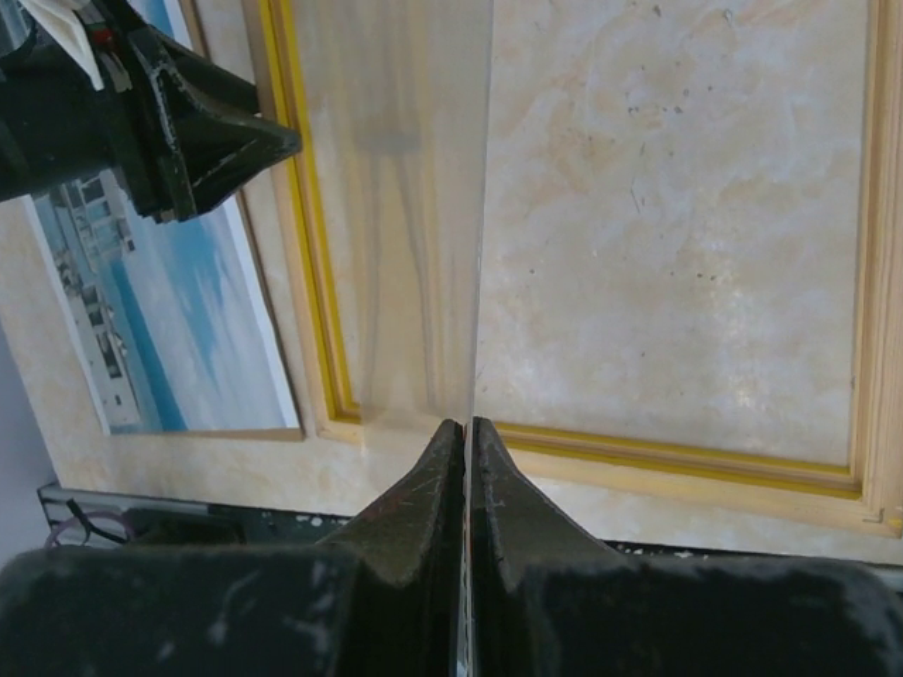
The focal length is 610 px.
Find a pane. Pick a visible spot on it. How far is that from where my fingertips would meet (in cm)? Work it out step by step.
Where the fingertips would meet: at (468, 427), depth ~ 14.9 cm
Pane: at (676, 116), depth ~ 26.9 cm
Ahead = object depth - fingertip depth = 26.9 - 14.9 = 12.0 cm
Right of the fingertips ~ 8.9 cm
Down from the fingertips ~ -12.1 cm
Straight-line distance = sqrt(ahead**2 + right**2 + down**2) = sqrt(12.0**2 + 8.9**2 + (-12.1)**2) = 19.2 cm
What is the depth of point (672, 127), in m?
0.271
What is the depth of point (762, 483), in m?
0.290
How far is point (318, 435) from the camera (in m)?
0.451
